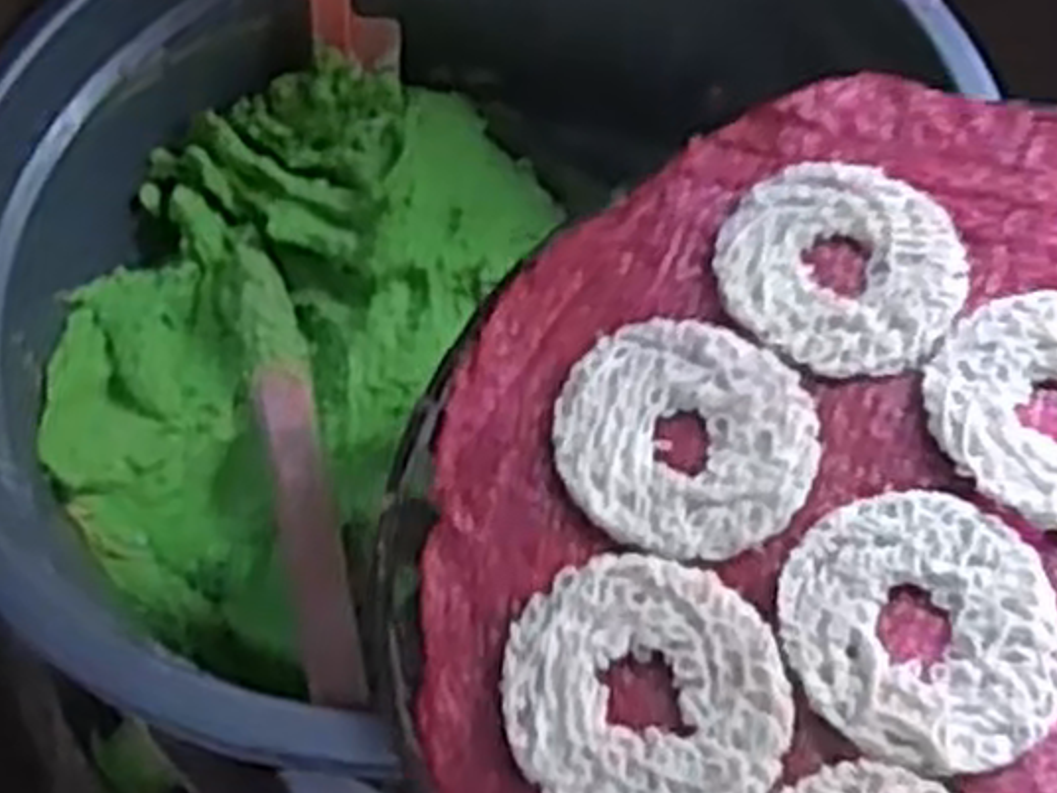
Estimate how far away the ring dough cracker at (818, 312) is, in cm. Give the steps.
Endpoints: (712, 271), (969, 271)
True span ≈ 8.7 cm
Apparent span = 969 − 712 = 257 px
Focal length ≈ 1490 px
Depth = focal length × true span / apparent span = 1490 × 8.7 / 257 = 50.4 cm
